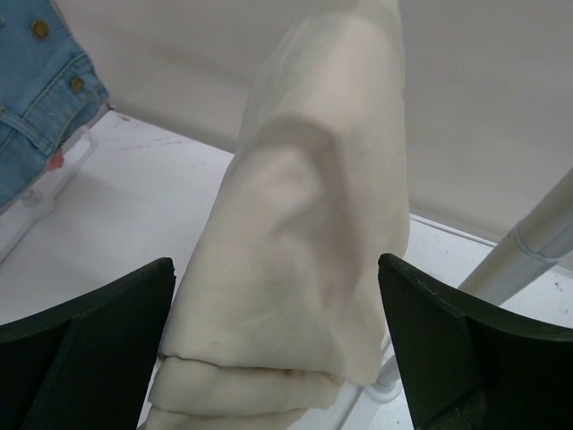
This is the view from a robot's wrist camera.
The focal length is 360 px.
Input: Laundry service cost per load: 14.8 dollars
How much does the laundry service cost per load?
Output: The laundry service costs 14.8 dollars per load.
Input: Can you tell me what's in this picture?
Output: It shows a piece of cream fabric between two dark gripper fingers, with part of a blue denim item at the upper left, white tubes, and a pale surface behind.
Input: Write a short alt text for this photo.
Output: A cream-coloured cloth hangs between two black gripper fingers, with some blue denim off to the side.
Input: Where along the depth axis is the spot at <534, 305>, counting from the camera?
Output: 0.559 m
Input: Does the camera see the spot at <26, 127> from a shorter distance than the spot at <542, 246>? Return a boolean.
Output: False
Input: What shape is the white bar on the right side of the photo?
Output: A long, straight, round tube
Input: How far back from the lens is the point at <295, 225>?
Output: 0.156 m
